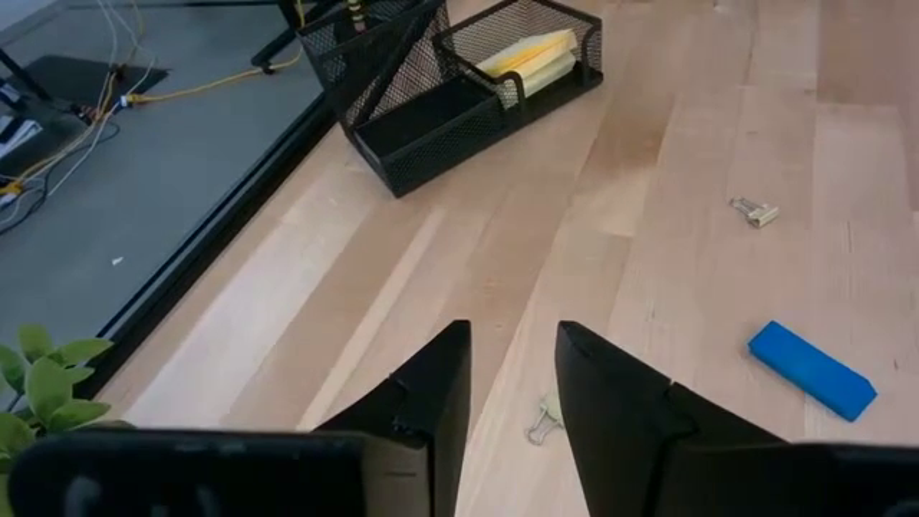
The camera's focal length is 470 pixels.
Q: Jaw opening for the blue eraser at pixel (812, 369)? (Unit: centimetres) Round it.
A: 2
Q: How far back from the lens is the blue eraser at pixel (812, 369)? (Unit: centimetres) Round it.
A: 21
